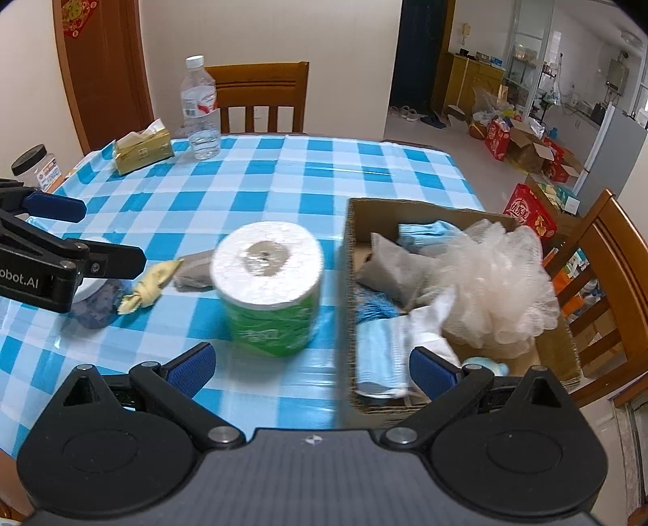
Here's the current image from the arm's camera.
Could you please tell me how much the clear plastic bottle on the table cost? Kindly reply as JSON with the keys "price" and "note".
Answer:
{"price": null, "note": "The photo does not show what the bottle cost, so I cannot tell."}
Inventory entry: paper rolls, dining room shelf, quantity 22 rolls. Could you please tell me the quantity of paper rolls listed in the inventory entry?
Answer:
22 rolls
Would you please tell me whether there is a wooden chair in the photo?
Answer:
Yes, there is a wooden chair in the photo.
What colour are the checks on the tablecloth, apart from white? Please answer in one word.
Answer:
Blue
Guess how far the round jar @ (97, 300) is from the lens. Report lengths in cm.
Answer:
28
